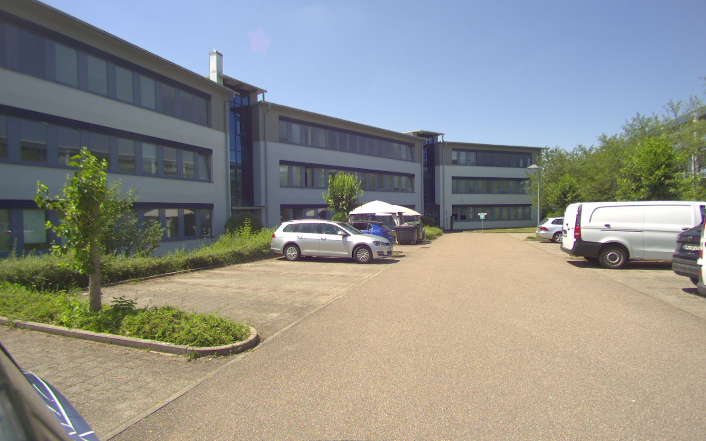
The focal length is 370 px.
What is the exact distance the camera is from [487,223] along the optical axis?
1740 inches

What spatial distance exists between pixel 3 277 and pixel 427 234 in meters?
22.1

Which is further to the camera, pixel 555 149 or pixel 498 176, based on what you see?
pixel 498 176

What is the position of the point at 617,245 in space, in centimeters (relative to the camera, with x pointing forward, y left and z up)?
(1025, -753, -71)

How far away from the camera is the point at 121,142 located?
56.1 feet

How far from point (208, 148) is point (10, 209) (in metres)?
10.4

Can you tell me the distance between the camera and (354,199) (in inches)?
611

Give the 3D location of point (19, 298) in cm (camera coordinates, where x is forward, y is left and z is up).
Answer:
(555, 497, -116)

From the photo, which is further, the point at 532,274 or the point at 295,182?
the point at 295,182

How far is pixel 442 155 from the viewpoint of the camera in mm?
41800

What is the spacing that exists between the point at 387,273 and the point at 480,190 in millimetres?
36809

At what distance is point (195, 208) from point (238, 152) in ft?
20.1

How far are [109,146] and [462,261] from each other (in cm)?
1574

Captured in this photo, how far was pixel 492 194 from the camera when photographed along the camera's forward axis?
4442cm

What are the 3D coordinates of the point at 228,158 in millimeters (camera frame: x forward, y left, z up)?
(23643, 7649, 3798)

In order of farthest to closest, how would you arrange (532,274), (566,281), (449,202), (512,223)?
(512,223), (449,202), (532,274), (566,281)

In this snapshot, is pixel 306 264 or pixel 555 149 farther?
pixel 555 149

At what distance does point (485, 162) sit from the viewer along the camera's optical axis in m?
44.1

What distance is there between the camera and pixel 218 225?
22698 mm

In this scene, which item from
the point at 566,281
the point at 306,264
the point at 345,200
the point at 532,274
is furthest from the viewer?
the point at 345,200

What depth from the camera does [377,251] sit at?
12.3 m

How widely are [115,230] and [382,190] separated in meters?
27.6

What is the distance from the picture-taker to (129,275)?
890cm
